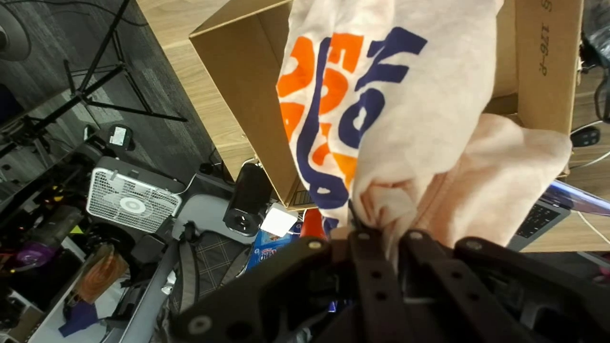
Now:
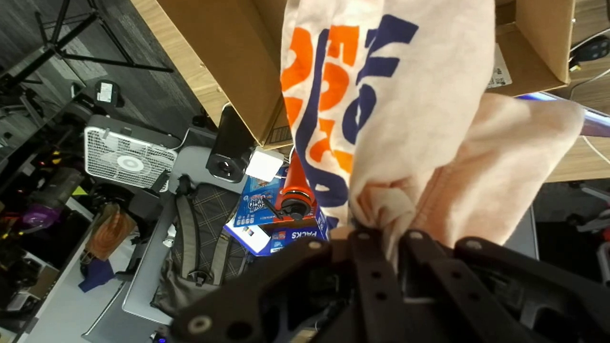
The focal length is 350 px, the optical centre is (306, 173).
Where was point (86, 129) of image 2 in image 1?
[95, 170]
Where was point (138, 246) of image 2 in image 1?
[131, 290]
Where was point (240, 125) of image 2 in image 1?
[258, 179]
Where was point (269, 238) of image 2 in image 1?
hidden
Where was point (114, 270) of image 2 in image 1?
[100, 315]
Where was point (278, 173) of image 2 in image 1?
[291, 229]
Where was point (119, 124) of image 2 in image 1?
[127, 166]
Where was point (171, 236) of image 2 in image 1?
[171, 283]
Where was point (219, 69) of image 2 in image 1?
[257, 139]
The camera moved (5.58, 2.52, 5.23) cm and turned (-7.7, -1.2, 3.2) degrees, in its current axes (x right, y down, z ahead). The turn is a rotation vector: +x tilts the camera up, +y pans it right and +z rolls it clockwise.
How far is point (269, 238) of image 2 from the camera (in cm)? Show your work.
In image 1: hidden, so can't triangulate
Depth: about 92.4 cm
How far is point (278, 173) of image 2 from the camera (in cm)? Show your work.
In image 1: (291, 229)
Lens distortion: small
Corrected for the turn = (291, 229) rotated by (7.7, 1.2, -3.2) degrees = (300, 182)
Parallax in x = 300 - 278 = 22 px
Pixels from centre = 300 - 306 = -6 px
Depth = (focal length * move right - pixels from centre * move ahead) / parallax = (350 * 5.58 - (-6) * 5.23) / 22 = (1953 - (-31.38)) / 22 = 1984.38 / 22 = 90.2 cm
